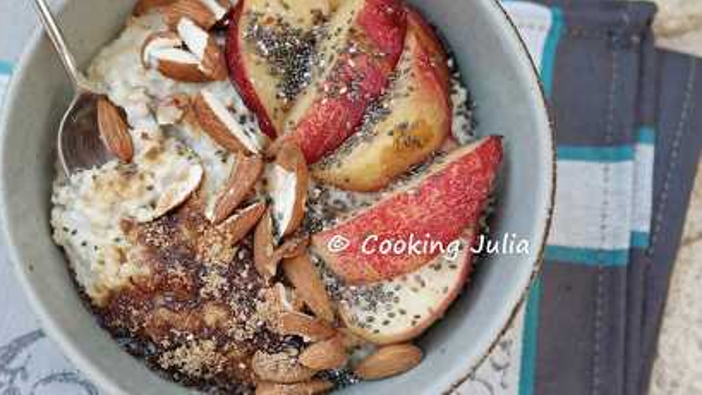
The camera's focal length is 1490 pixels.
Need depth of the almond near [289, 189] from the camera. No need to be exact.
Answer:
37 cm
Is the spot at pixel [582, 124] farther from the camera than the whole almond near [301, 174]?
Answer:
yes
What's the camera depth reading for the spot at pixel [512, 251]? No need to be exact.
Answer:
37 cm
